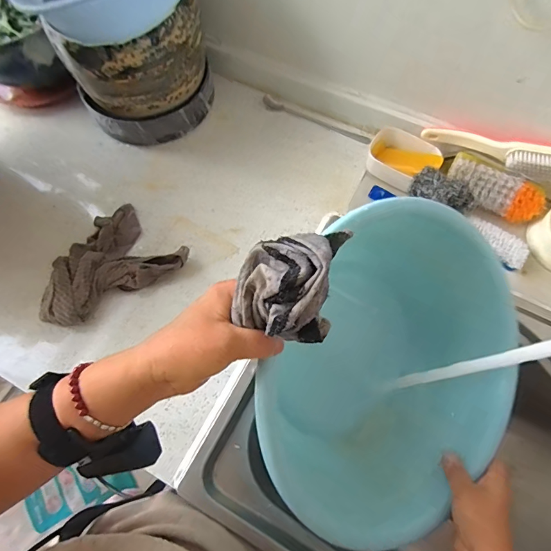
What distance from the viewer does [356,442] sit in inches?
18.84

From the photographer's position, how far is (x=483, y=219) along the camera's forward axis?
1.811 ft

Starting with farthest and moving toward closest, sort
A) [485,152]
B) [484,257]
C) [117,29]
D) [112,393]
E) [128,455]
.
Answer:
[485,152], [117,29], [484,257], [128,455], [112,393]

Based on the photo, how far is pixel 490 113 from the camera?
55.1 centimetres

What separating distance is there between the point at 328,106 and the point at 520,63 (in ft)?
0.935

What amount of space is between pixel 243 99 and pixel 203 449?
0.554 m

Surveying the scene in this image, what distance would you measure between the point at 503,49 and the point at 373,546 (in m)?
0.575

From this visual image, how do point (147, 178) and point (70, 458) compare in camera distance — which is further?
point (147, 178)

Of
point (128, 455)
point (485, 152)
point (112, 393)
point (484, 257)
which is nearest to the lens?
point (112, 393)

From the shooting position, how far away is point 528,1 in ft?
1.375

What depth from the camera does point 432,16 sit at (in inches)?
19.16

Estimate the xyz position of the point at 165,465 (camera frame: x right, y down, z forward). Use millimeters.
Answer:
(-131, 227, 464)

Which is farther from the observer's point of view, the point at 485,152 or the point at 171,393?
the point at 485,152

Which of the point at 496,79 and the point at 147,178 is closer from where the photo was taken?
the point at 496,79

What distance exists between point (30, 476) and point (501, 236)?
60.2cm

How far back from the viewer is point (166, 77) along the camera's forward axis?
1.803 ft

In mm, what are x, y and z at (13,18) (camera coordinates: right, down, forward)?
(-405, -396, 600)

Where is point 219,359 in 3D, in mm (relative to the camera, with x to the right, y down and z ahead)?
(-40, 61, 279)

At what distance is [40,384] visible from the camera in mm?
301

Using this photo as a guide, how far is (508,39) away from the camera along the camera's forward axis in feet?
1.513

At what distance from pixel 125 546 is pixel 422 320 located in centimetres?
39.7

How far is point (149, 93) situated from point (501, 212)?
539 millimetres

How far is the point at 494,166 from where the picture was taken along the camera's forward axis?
55.7cm
